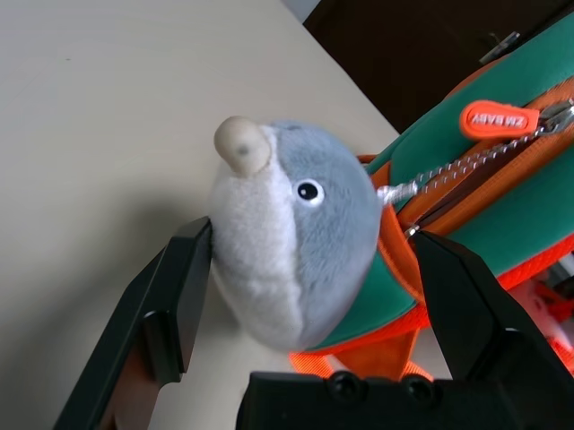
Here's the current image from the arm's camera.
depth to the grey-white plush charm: 11.0 cm
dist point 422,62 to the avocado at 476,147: can't see any avocado
